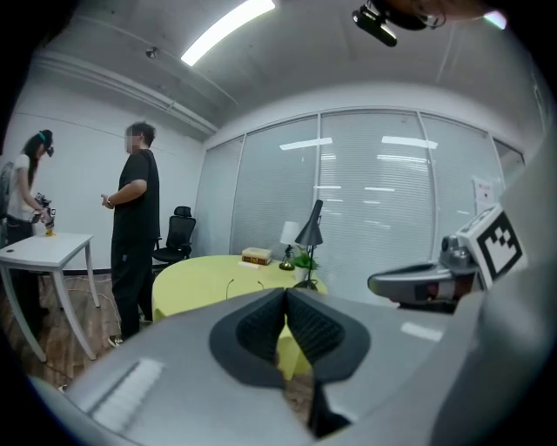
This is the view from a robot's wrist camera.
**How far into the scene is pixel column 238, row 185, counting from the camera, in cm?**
I'd say 170 cm.

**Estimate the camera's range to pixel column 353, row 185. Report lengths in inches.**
Maybe 42 in.

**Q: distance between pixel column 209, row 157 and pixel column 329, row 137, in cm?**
Close to 214 cm.

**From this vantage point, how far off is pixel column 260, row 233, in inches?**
Looks like 58 in.

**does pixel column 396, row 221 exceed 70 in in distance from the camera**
no

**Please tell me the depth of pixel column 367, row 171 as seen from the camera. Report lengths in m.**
That's 1.01 m.

